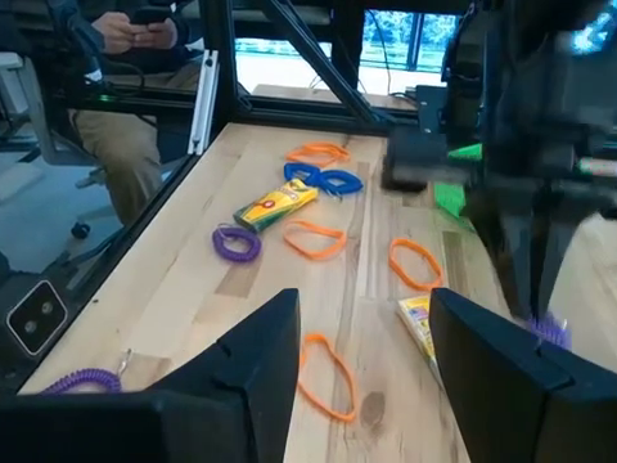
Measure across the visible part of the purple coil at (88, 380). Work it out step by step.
Physical size ≈ 4.5 cm
Endpoints: (54, 382), (119, 379)
Apparent size = √((119 - 54)² + (382 - 379)²) = 65 px
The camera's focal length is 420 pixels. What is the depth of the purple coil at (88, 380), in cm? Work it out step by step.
Depth = focal length · physical size / apparent size = 420 · 4.5 / 65 = 29.1 cm
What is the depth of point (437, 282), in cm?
39.4
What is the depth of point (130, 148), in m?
1.084
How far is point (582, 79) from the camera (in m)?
0.196
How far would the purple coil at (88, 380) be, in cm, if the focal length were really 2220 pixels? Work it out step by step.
Depth = focal length · physical size / apparent size = 2220 · 4.5 / 65 = 153.7 cm
